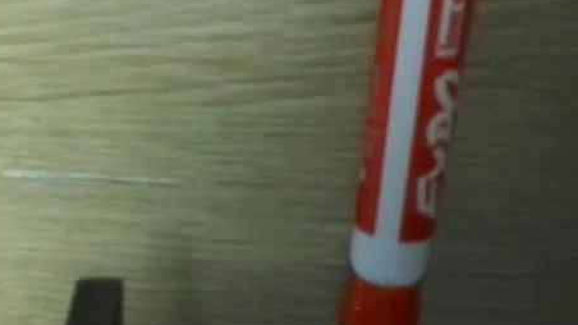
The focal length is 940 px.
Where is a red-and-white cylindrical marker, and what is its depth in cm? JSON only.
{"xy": [411, 101], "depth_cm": 19.1}
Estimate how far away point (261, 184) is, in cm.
21.3
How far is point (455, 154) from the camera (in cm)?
20.4
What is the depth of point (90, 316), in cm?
14.2
